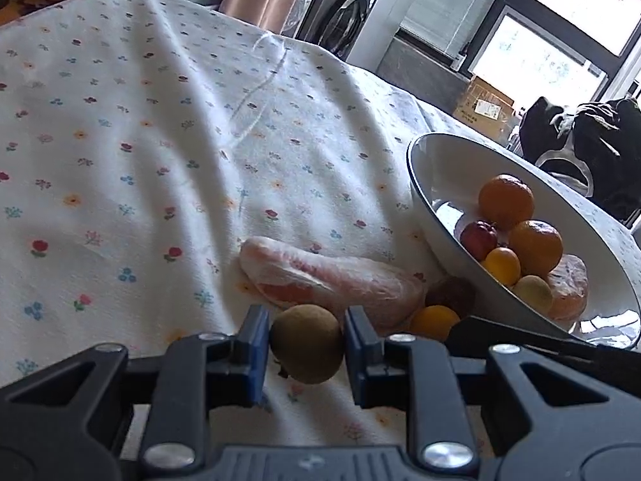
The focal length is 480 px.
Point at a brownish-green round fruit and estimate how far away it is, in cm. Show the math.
Pixel: (305, 344)
Opposite edges: (299, 305), (314, 384)
Size in the image = √((314 − 299)² + (384 − 305)²) = 80 px
Real size ≈ 2.3 cm
Distance from the camera = focal length × real size / size in the image = 480 × 2.3 / 80 = 13.8 cm
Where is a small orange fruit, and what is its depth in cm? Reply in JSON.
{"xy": [434, 323], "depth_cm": 20.6}
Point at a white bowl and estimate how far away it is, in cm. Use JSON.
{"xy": [442, 175], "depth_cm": 33.3}
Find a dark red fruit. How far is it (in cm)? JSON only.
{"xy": [451, 294], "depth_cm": 22.9}
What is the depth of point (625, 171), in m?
1.062
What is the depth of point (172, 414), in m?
0.069
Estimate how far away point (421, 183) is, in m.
0.301
